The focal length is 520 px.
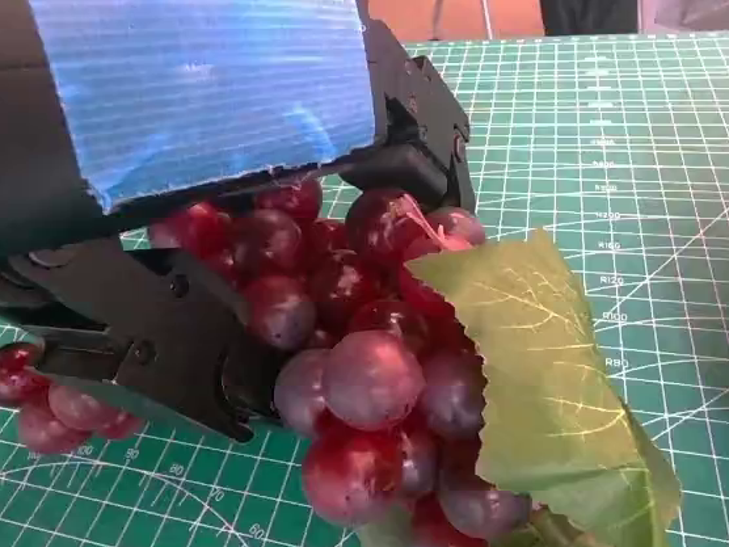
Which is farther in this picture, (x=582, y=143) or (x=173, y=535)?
(x=582, y=143)

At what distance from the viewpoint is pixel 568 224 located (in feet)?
0.598

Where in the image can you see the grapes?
(359, 339)

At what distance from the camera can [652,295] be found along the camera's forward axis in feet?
0.511

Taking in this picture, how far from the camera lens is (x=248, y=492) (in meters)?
0.135

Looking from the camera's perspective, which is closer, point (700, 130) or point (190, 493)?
point (190, 493)

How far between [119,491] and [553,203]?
0.169m

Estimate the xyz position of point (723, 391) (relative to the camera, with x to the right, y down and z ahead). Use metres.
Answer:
(0.095, 0.031, 0.132)

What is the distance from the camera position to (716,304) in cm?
15.0

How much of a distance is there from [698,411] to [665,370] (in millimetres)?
13

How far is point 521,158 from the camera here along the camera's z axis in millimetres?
213

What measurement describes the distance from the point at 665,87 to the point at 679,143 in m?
0.047

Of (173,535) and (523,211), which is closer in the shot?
(173,535)

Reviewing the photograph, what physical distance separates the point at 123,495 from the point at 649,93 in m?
0.260

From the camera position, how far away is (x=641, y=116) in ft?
0.722

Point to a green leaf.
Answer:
(542, 379)

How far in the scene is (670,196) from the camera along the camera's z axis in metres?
0.184

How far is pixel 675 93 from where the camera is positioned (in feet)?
0.748

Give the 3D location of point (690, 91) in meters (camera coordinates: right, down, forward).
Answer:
(0.150, -0.084, 0.228)
